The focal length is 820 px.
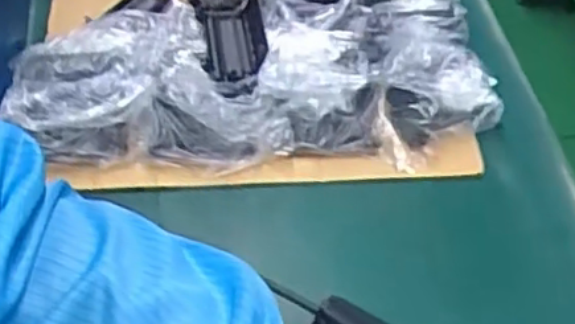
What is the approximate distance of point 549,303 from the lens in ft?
1.549

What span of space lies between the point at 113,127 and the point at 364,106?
0.539 ft

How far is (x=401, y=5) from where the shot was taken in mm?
597

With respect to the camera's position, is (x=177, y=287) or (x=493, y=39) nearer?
(x=177, y=287)

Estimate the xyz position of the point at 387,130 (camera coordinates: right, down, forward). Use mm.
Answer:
(66, -21, 541)

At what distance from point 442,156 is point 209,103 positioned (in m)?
0.157

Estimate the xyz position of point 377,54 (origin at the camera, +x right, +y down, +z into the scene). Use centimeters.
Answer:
(6.3, -7.5, 57.3)

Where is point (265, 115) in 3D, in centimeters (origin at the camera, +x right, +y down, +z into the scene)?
(-1.5, -3.0, 53.2)

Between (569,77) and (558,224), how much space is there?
0.984 ft

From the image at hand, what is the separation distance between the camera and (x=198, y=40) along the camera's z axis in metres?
0.582

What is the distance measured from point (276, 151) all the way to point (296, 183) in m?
0.024

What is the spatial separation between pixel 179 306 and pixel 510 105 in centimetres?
29.5

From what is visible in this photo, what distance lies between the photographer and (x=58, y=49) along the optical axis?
1.845ft

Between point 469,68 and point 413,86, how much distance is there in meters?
0.047

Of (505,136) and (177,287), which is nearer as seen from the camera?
(177,287)

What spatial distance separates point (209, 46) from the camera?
1.904 feet

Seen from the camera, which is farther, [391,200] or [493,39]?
[493,39]

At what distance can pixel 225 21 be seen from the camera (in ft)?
1.946

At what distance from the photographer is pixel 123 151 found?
526 millimetres

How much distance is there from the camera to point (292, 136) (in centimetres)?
53.4

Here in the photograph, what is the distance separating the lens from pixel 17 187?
0.391 m

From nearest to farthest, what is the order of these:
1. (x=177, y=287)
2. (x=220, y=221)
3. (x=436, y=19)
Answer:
(x=177, y=287)
(x=220, y=221)
(x=436, y=19)

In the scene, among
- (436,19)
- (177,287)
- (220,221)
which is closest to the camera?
(177,287)
